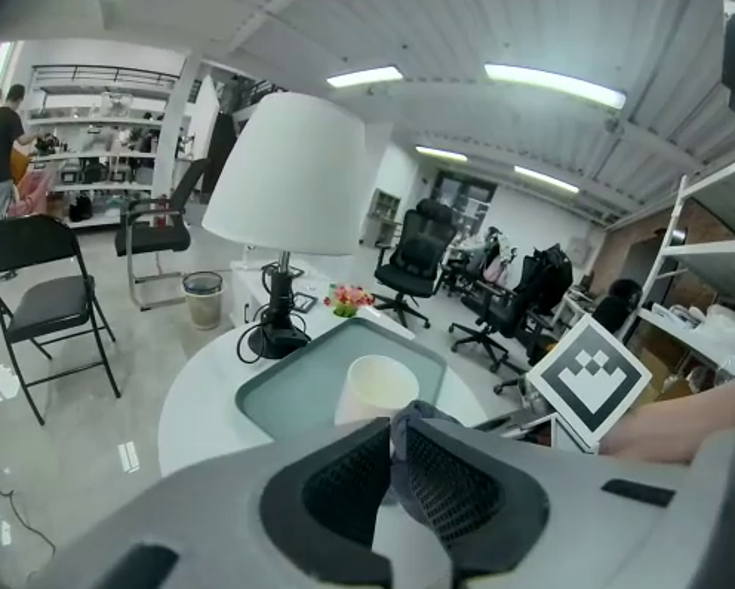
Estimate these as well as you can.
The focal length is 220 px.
distant one of the surface at (540,202), the mug	The surface at (540,202)
